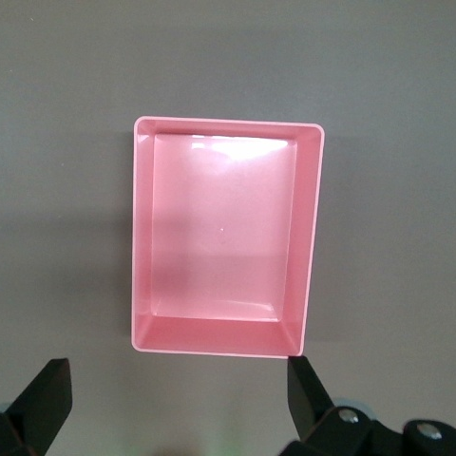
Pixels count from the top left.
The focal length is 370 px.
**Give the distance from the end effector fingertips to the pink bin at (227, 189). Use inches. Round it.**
The fingertips are 17 in from the pink bin.

